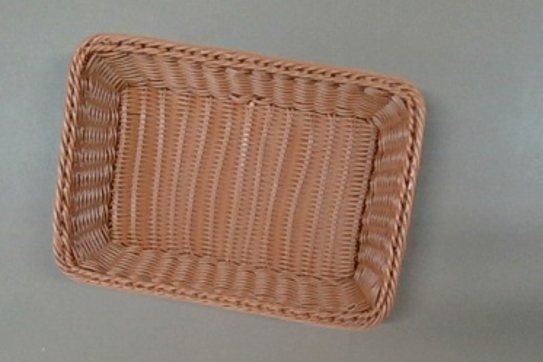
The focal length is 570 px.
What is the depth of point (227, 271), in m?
0.610
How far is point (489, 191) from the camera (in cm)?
59.5
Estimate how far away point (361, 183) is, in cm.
60.0
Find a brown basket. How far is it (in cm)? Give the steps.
Pixel: (232, 179)
Endpoints: (61, 154), (410, 208)
Size in the image = √((410 − 61)² + (208 − 154)²) = 353 px
True size ≈ 34.7 cm
Distance = focal length × true size ÷ size in the image = 570 × 34.7 ÷ 353 = 56.0 cm
